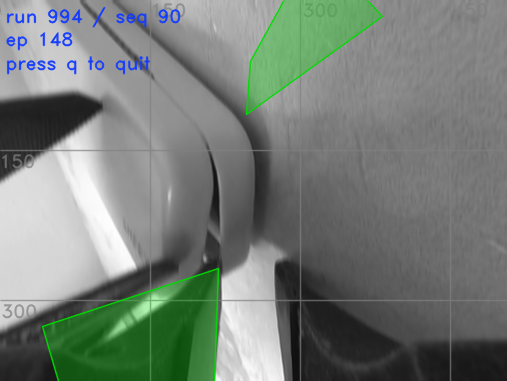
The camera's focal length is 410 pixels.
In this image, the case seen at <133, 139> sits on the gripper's left.
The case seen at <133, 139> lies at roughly 128 millimeters from the camera.
